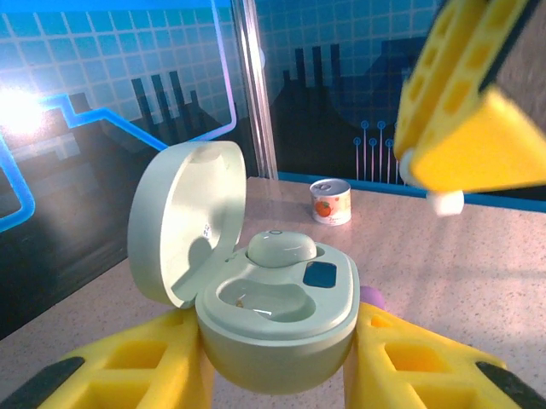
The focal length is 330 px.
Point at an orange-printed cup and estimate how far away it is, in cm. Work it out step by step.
Location: (330, 193)
Opposite edges: (329, 179), (331, 225)
Size in pixels = √((331 − 329)² + (225 − 179)²) = 46 px
Real size ≈ 9.0 cm
Distance = focal length × real size ÷ size in pixels = 330 × 9.0 ÷ 46 = 64.6 cm
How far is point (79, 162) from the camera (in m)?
0.524
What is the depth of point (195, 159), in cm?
8.8
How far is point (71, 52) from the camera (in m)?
0.490
